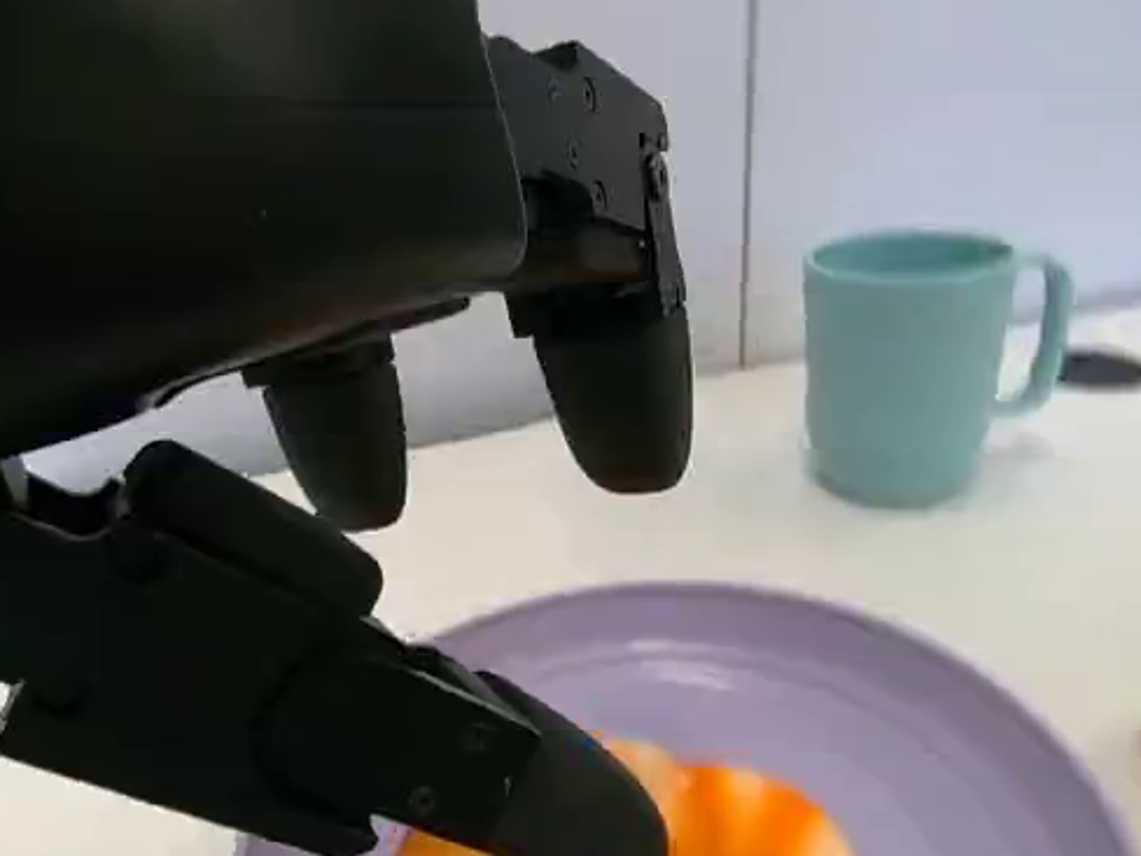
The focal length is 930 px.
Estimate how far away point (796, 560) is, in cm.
35.4
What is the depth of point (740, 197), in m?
0.464
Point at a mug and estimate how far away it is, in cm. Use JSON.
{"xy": [908, 306], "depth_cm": 32.6}
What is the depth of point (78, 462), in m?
0.462
